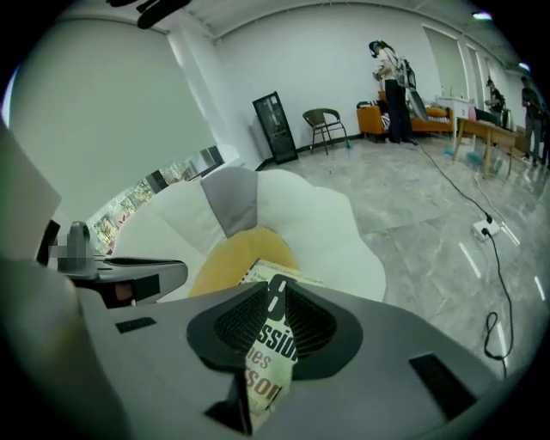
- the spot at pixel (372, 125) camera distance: 54 inches
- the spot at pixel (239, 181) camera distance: 20 inches
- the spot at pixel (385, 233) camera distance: 18 inches
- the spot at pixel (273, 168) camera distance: 78 inches
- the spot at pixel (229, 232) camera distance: 20 inches
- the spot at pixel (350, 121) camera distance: 71 inches
